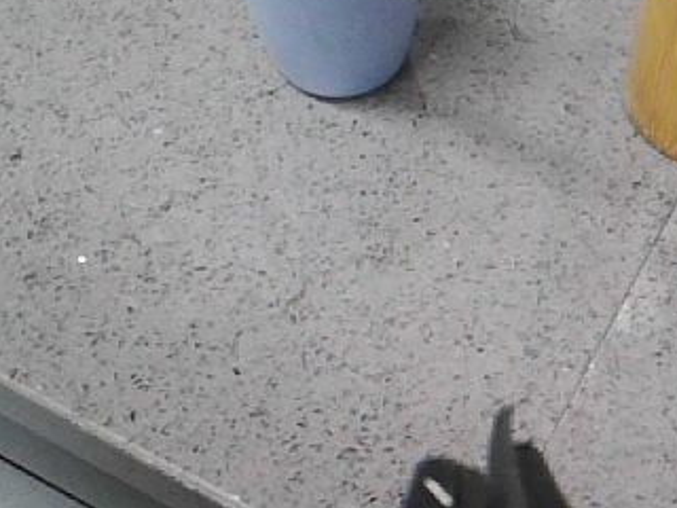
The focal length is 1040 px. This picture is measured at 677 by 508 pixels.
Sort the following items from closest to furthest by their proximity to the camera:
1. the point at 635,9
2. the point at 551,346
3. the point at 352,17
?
the point at 551,346, the point at 352,17, the point at 635,9

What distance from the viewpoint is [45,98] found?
43.6 centimetres

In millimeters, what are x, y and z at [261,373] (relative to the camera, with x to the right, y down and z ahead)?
(-25, 40, 351)

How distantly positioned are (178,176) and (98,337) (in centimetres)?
7.2

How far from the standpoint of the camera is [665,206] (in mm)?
375

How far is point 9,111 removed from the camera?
0.433m

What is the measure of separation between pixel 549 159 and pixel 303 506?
0.162 m

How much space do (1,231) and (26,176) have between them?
0.086 ft

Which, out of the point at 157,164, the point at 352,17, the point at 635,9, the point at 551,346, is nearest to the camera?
the point at 551,346

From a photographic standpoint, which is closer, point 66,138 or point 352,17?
point 352,17

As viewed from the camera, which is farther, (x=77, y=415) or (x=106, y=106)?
(x=106, y=106)

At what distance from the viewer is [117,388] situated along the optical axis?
0.354 meters

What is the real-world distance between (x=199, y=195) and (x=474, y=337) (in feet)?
0.392

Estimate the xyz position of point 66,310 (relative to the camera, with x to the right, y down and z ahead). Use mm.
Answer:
(-93, 19, 374)

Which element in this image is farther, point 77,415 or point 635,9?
point 635,9

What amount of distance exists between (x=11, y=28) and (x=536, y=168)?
0.232 m

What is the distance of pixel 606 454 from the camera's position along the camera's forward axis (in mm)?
321

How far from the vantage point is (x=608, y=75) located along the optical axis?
1.367ft

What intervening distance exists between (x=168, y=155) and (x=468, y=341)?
142 millimetres

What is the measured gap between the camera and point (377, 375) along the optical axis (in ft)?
1.136

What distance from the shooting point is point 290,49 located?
39.9 cm

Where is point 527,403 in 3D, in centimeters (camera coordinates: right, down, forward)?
(6.1, 4.9, 33.4)

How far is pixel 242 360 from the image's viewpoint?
0.355 meters
